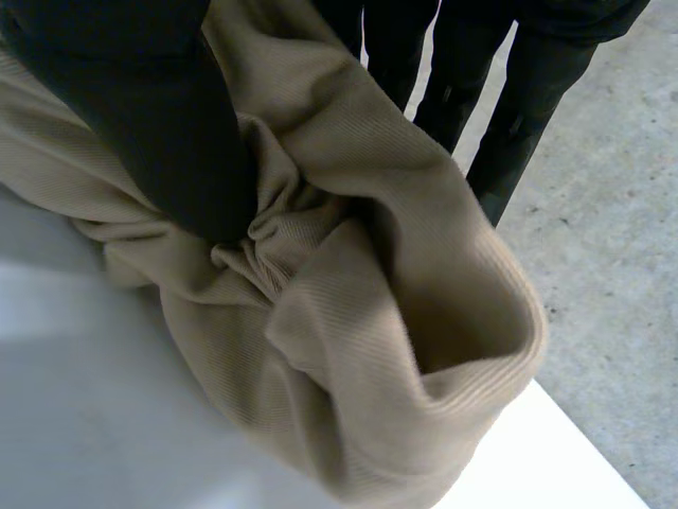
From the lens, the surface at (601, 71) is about 53.0 centimetres away.
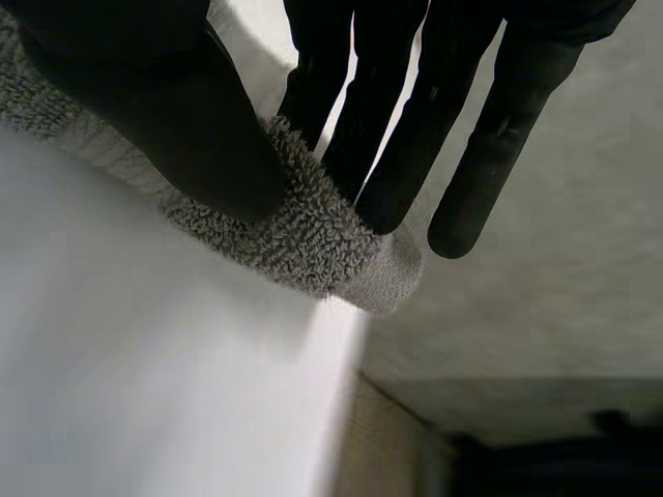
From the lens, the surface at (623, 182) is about 66.7 centimetres away.
